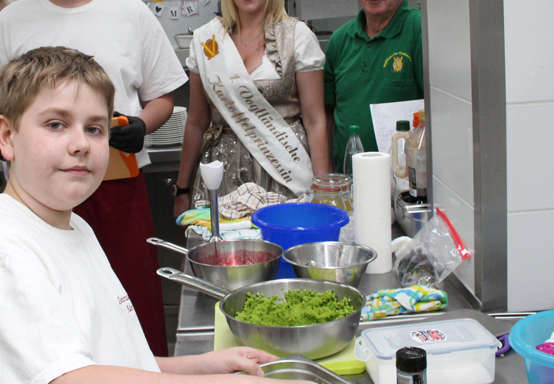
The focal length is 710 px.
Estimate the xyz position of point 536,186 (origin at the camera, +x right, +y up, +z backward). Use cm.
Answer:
(52, 1, -144)

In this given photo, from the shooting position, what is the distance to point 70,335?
0.90 metres

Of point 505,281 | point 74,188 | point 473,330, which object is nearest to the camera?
point 74,188

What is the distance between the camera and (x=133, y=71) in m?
2.35

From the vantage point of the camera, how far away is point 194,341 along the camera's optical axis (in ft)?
4.62

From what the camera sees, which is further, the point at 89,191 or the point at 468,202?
the point at 468,202

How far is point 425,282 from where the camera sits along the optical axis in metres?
1.57

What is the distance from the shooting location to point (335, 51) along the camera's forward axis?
276 centimetres

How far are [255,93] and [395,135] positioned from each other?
0.70 metres

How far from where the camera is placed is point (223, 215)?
81.9 inches

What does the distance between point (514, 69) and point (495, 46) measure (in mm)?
59

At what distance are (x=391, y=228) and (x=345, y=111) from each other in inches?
31.3

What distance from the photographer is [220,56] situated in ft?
8.41

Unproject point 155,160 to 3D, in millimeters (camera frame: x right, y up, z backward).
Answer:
(-584, 154, -3434)

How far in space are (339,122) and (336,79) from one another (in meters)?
0.18

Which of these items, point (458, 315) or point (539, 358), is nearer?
point (539, 358)

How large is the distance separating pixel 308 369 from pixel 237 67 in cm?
158

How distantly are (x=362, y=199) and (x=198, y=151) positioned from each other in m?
1.20

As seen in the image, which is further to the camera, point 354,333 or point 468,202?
point 468,202

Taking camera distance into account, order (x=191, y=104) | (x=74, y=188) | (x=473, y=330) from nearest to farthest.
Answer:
(x=74, y=188) < (x=473, y=330) < (x=191, y=104)

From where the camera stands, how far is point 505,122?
1.41m

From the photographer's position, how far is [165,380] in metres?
0.92

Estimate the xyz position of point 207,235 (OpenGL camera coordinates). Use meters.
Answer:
(-0.18, -0.11, -1.87)
